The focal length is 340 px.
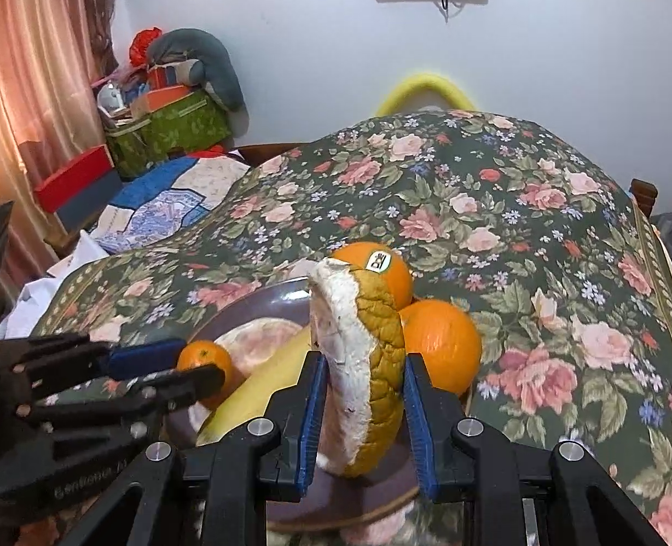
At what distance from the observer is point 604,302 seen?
22.4cm

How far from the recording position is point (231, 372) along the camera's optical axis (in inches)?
7.12

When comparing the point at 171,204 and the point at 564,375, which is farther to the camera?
the point at 171,204

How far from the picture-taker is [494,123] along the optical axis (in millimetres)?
462

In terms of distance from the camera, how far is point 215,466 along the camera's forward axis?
6.3cm

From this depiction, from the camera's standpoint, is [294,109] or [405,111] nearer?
[405,111]

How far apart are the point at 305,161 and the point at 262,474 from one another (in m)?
0.539

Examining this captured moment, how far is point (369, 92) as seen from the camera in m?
1.246

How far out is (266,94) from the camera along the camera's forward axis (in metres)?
1.416

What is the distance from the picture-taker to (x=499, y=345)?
0.205 metres

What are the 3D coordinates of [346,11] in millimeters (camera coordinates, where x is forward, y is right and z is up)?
(1035, 20, 1026)

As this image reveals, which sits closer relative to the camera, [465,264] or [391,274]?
[391,274]

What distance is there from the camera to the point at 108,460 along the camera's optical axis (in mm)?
81

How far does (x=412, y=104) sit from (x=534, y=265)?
1.159 metres

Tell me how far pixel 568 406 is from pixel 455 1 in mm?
1299

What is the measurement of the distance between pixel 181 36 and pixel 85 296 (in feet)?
4.753

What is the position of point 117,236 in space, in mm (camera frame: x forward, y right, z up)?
(707, -539, 92)

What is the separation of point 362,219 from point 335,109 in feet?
3.832

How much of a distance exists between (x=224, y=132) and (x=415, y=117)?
1362 millimetres

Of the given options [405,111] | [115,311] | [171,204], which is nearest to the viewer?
[115,311]

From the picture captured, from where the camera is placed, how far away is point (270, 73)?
1.332 metres

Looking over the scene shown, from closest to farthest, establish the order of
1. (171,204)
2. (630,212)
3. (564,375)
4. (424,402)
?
(424,402), (564,375), (630,212), (171,204)

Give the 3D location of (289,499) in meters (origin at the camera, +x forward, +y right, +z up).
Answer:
(0.064, -0.012, -0.051)
